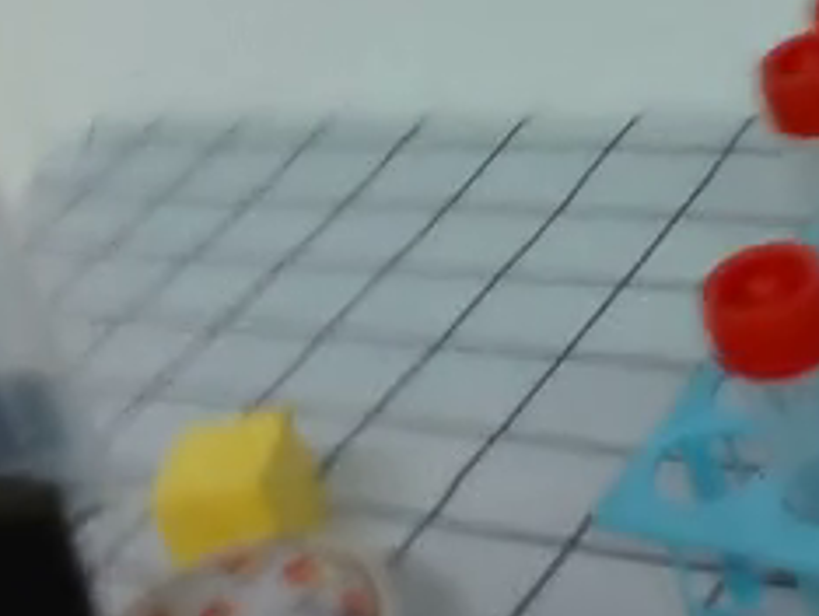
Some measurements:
- Estimate the yellow cube's real width, not how big it looks in the image.
- 4.6 cm
- Where along the depth axis is the yellow cube, counting from the camera?
- 56.1 cm
